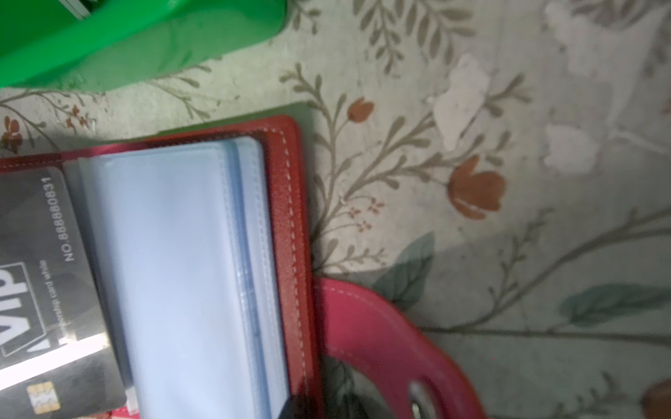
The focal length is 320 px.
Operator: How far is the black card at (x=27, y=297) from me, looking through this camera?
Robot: About 10.3 cm.
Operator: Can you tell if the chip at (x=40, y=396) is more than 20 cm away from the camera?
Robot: Nope.
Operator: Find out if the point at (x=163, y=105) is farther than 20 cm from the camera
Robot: Nope.
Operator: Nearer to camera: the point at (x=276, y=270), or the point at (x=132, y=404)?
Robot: The point at (x=276, y=270).
